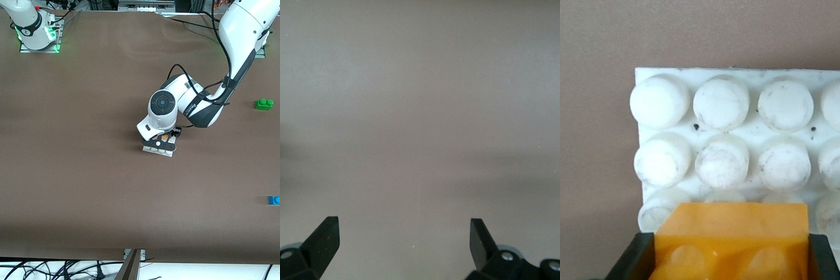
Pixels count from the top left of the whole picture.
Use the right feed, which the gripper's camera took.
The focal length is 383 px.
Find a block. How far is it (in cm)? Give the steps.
Position in the image: (730, 262)
Edge pixels: (654, 265), (808, 269)
Size in pixels = √((808 − 654)² + (269 − 265)²) = 154 px
True size ≈ 5.6 cm
Depth = focal length × true size ÷ size in pixels = 383 × 5.6 ÷ 154 = 13.9 cm
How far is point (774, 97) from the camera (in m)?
0.186
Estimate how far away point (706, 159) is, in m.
0.194
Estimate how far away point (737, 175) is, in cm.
19.4
